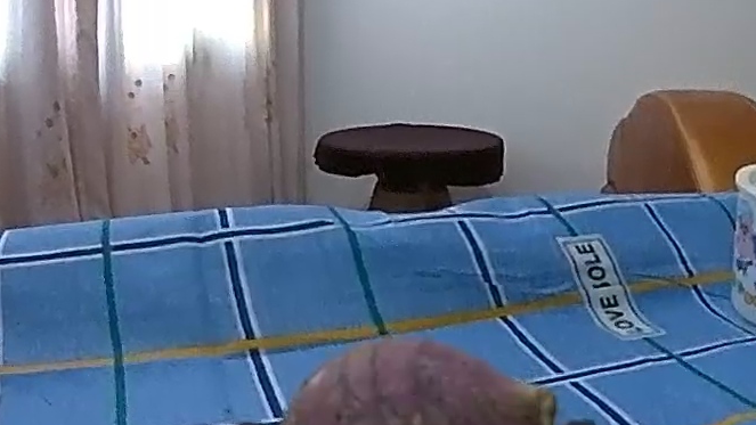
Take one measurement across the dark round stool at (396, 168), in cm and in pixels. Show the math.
True span: about 56.7 cm
Endpoints: (318, 168), (502, 168)
Apparent span = 502 - 318 = 184 px
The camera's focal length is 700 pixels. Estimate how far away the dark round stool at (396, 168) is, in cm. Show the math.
Depth = focal length * true span / apparent span = 700 * 56.7 / 184 = 215.7 cm
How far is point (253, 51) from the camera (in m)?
2.16
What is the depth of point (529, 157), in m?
2.54
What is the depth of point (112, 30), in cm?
145.5
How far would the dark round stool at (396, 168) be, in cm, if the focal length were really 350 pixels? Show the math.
Depth = focal length * true span / apparent span = 350 * 56.7 / 184 = 107.9 cm
